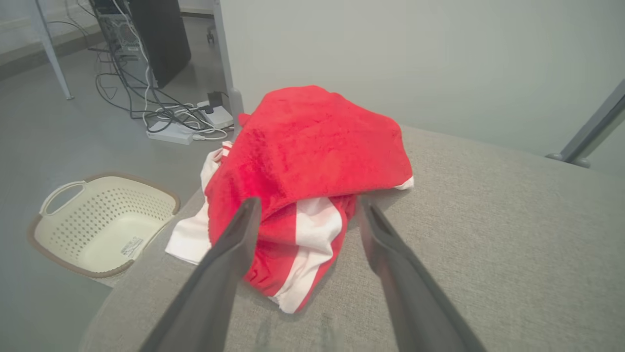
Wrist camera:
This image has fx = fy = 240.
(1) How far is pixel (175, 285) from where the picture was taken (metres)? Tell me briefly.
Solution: The camera is separated from pixel (175, 285) by 0.219 metres.
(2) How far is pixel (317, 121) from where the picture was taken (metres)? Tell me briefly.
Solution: The camera is separated from pixel (317, 121) by 0.205 metres.
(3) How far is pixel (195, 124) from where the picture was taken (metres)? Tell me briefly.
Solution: The camera is separated from pixel (195, 124) by 1.046 metres.
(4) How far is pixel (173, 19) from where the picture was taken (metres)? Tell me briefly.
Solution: The camera is separated from pixel (173, 19) by 1.389 metres.
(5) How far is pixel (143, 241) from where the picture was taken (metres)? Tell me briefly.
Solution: The camera is separated from pixel (143, 241) by 0.659 metres.
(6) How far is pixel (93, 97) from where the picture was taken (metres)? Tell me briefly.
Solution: The camera is separated from pixel (93, 97) by 1.232 metres.
